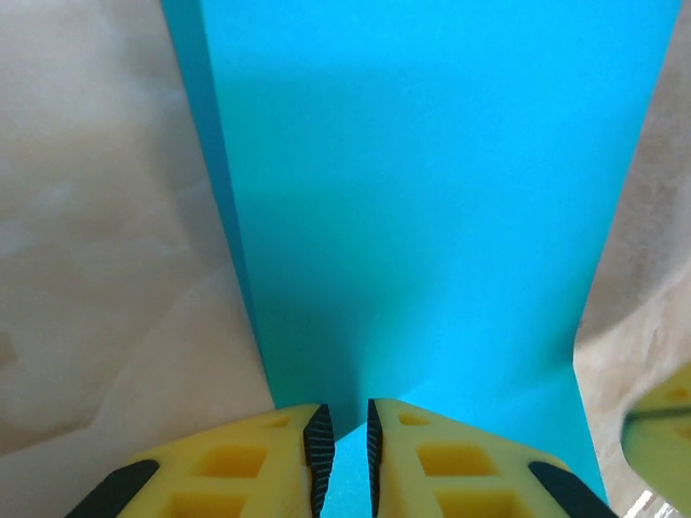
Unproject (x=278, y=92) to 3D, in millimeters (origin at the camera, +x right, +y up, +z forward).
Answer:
(-10, 28, 70)

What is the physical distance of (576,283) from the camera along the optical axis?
0.13 meters

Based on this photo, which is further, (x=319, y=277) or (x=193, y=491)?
(x=319, y=277)

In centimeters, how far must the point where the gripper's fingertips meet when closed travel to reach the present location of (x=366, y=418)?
0.8

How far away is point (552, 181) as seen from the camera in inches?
4.57

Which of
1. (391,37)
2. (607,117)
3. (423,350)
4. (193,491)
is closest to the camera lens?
(193,491)

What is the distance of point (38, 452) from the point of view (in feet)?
0.21

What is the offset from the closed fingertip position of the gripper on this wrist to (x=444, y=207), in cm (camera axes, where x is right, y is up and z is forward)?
(2.3, 4.7, 0.3)

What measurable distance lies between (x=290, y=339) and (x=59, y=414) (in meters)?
0.04

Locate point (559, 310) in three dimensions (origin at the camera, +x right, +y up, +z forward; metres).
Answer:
(0.069, -0.015, 0.131)

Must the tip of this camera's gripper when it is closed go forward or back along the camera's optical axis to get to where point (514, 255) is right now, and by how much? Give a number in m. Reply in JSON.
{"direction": "forward", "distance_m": 0.020}

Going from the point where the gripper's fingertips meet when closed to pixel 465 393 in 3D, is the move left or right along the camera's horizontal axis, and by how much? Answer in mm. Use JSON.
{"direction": "right", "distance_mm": 34}

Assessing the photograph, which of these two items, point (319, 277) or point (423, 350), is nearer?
point (319, 277)

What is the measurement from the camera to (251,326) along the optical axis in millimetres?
78

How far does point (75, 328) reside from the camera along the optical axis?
0.06m

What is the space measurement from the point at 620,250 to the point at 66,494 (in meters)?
0.17

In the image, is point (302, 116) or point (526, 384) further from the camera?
point (526, 384)

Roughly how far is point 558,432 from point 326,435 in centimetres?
9.6

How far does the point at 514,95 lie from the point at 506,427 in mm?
95

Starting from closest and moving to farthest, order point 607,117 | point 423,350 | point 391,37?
point 391,37 < point 423,350 < point 607,117

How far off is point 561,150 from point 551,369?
68 millimetres

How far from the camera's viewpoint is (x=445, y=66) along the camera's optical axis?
0.288 ft

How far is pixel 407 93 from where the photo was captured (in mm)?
84

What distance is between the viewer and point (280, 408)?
0.09 meters

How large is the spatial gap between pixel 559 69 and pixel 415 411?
0.302ft

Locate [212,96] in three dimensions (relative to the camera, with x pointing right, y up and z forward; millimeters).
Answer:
(-19, 25, 65)

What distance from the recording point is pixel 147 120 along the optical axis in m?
0.06
